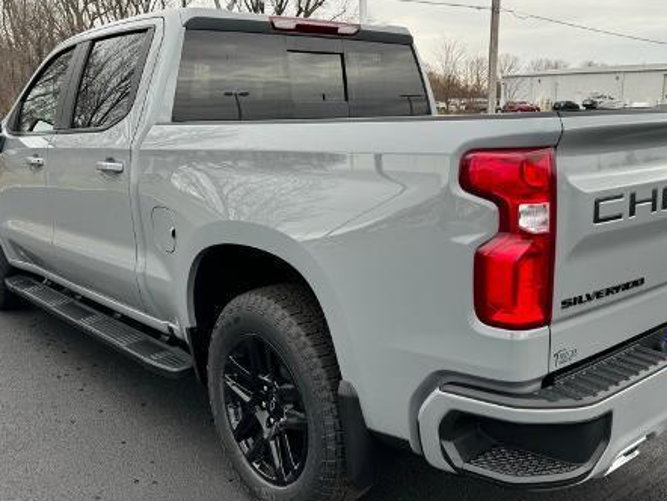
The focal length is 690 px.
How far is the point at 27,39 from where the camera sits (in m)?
27.2

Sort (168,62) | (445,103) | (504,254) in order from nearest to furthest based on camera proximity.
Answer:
(504,254) → (168,62) → (445,103)

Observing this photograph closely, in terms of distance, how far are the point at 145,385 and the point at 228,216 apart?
6.03 ft

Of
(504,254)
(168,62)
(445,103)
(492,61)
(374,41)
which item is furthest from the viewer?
(445,103)

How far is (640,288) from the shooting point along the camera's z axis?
208cm

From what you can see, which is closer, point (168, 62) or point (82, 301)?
point (168, 62)

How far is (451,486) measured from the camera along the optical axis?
9.49ft

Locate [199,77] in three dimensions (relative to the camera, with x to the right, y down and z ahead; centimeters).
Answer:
(-62, -80, 325)

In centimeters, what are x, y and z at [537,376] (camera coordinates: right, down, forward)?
(55, 34, 181)

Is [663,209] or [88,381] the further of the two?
[88,381]

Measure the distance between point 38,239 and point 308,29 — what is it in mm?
2134

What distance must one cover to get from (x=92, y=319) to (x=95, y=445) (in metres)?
0.82

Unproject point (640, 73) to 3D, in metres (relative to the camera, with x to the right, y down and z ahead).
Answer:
(26.31, -15.20, 57.87)

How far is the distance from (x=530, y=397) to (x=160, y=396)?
8.47 feet

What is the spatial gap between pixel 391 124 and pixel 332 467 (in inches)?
45.5

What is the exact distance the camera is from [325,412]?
7.55ft

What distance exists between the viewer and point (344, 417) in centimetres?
223

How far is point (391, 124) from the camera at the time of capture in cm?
204

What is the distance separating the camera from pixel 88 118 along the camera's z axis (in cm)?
373

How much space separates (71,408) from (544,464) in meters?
2.71

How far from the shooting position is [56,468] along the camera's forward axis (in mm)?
3107

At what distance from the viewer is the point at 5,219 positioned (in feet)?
16.0

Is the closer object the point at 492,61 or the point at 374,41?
the point at 374,41
